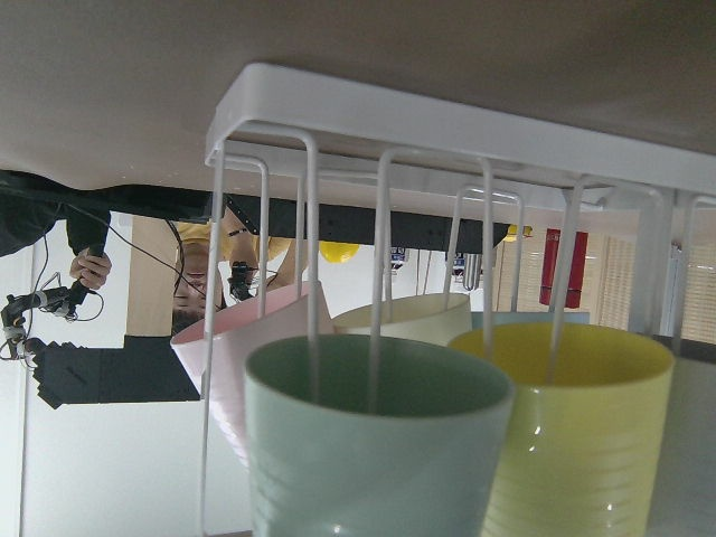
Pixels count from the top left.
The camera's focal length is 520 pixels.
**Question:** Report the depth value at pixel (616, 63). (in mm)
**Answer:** Estimated at 114 millimetres.

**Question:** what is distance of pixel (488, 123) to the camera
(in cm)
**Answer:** 15.6 centimetres or so.

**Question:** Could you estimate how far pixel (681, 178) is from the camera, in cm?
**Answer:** 18.7 centimetres from the camera.

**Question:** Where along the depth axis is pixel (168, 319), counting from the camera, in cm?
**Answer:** Pixel (168, 319) sits about 116.2 centimetres away.

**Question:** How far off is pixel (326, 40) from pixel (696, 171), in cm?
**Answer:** About 15.0 centimetres apart.

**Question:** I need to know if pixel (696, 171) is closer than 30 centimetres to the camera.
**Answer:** Yes

